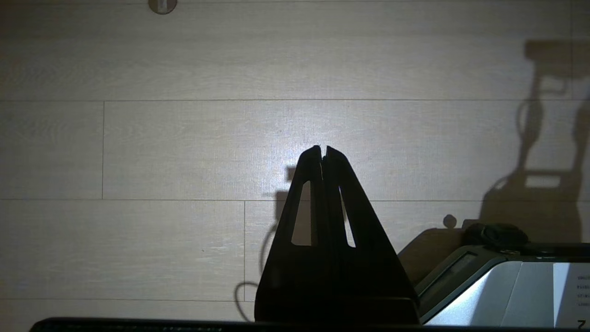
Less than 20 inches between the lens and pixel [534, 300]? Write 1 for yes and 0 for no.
1

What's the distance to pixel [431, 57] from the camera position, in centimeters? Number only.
58.5

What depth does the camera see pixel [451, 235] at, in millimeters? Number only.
580

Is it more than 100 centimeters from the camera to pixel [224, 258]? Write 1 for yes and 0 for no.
0

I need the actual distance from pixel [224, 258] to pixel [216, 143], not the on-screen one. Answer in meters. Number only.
0.227

